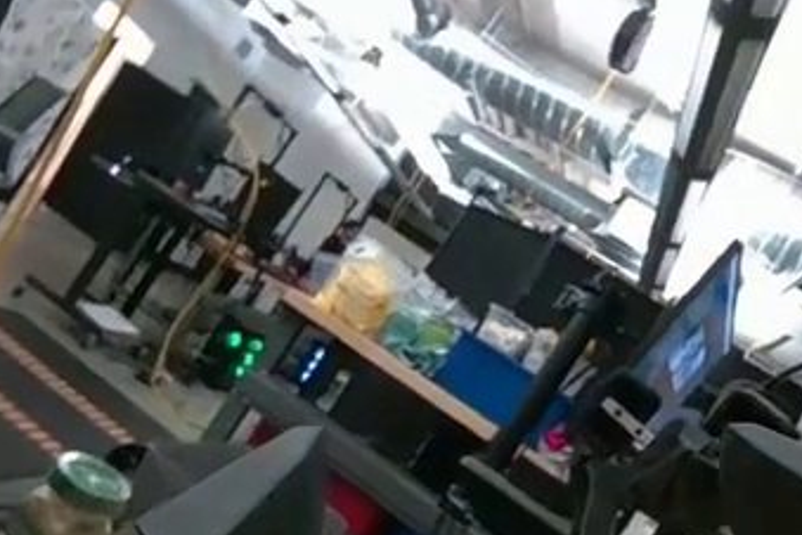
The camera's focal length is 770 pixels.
(1) How far is the green-lidded jar beyond where the jaws currently end, along the gripper axis?
Solution: Around 10.2 inches forward.
(2) Which way should you move, and how far in each direction, so you point directly at the green-lidded jar?
Solution: About 8.4 inches to the left and 7.0 inches down.
